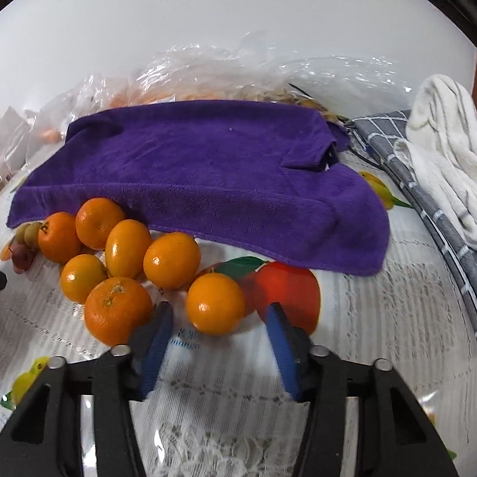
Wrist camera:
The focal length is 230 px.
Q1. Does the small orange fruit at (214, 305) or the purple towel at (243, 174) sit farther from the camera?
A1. The purple towel

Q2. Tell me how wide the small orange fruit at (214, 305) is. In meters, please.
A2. Roughly 0.03 meters

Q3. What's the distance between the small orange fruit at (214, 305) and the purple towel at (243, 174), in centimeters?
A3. Roughly 13 centimeters

